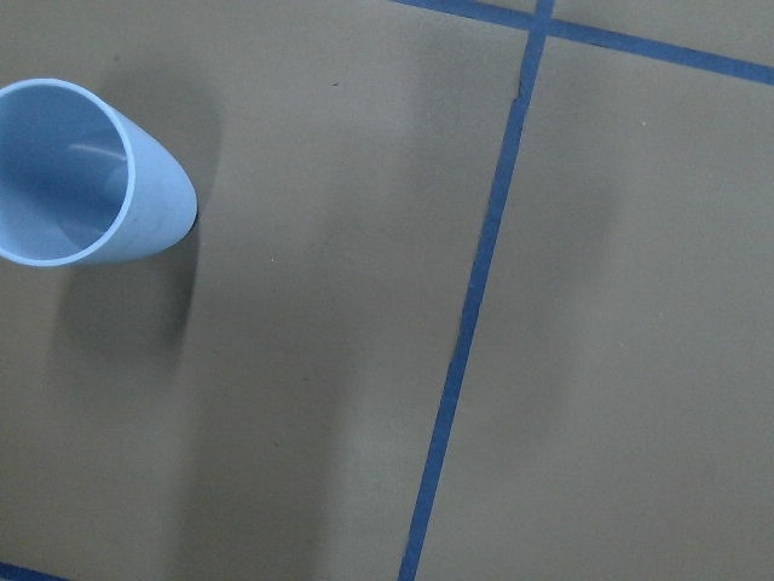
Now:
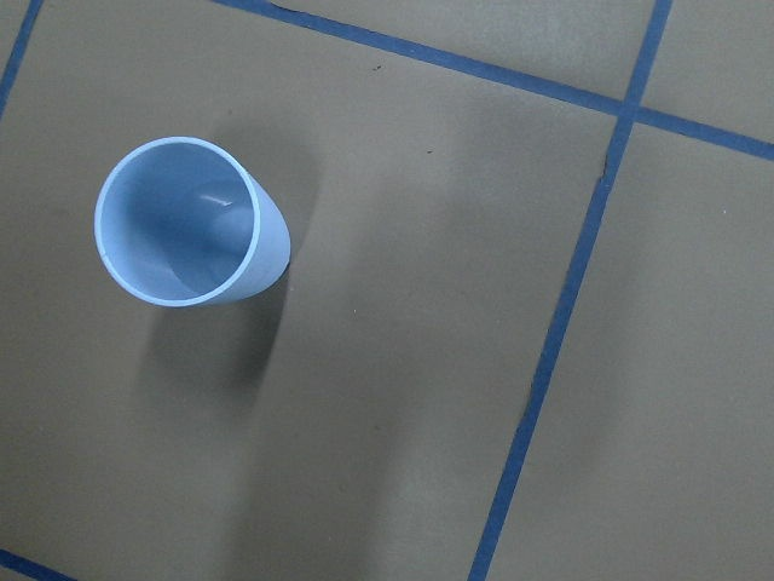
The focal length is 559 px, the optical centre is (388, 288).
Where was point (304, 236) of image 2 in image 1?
[211, 186]
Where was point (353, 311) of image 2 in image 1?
[271, 261]
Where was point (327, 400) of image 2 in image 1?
[252, 355]
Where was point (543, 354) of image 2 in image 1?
[470, 286]
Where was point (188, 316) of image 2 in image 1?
[96, 282]
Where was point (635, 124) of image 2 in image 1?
[548, 37]
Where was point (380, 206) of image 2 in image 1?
[289, 147]
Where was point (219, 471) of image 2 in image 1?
[148, 439]
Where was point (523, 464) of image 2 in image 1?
[458, 399]
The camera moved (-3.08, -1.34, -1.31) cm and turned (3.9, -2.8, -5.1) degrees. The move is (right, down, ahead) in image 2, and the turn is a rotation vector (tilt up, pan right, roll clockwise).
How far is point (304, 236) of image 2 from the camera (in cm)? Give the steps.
In image 1: (211, 186)
Lens distortion: small
Corrected for the turn = (211, 186) rotated by (-3.9, 2.8, 5.1) degrees = (250, 212)
Parallax in x = 250 − 304 = -54 px
Pixels from centre = 250 − 388 = -138 px
Depth = (focal length × move right − pixels from centre × move ahead) ÷ parallax = (559 × (-3.08) − (-138) × (-1.31)) ÷ (-54) = (-1721.72 − 180.78) ÷ (-54) = -1902.5 ÷ (-54) = 35.2 cm
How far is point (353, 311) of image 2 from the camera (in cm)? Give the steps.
In image 1: (271, 261)
Lens distortion: small
Corrected for the turn = (271, 261) rotated by (-3.9, 2.8, 5.1) degrees = (301, 290)
Parallax in x = 301 − 353 = -52 px
Pixels from centre = 301 − 388 = -87 px
Depth = (focal length × move right − pixels from centre × move ahead) ÷ parallax = (559 × (-3.08) − (-87) × (-1.31)) ÷ (-52) = (-1721.72 − 113.97) ÷ (-52) = -1835.69 ÷ (-52) = 35.3 cm
